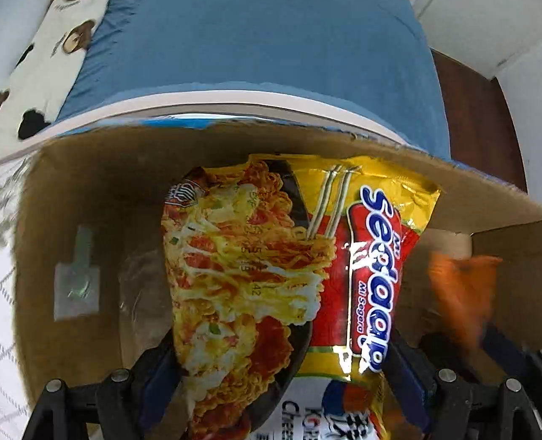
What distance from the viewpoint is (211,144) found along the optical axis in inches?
4.08

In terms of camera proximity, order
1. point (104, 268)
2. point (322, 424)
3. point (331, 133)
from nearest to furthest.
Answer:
point (322, 424) < point (331, 133) < point (104, 268)

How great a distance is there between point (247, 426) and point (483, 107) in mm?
1950

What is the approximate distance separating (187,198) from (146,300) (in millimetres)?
124

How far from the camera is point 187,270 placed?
0.08 m

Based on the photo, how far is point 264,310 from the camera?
0.08 meters

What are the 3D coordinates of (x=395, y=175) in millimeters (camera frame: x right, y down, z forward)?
(53, -21, 102)

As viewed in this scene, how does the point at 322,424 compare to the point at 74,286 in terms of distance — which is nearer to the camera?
the point at 322,424

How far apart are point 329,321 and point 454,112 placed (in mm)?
1584

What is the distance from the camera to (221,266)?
8.3 centimetres

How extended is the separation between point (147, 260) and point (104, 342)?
72mm

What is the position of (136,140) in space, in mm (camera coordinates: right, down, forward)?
(-56, -35, 96)

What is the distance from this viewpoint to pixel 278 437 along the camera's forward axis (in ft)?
0.20

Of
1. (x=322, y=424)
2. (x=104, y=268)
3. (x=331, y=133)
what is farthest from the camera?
(x=104, y=268)

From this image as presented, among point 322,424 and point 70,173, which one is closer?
point 322,424

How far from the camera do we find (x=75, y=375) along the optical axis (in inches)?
4.04

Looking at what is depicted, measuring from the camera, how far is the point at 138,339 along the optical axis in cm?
16.6

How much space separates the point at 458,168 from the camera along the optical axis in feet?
0.33

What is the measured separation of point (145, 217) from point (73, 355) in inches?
4.60

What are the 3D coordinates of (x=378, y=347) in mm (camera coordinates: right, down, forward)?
(37, 43, 75)

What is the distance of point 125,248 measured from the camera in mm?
180

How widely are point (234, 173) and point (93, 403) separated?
0.10 metres
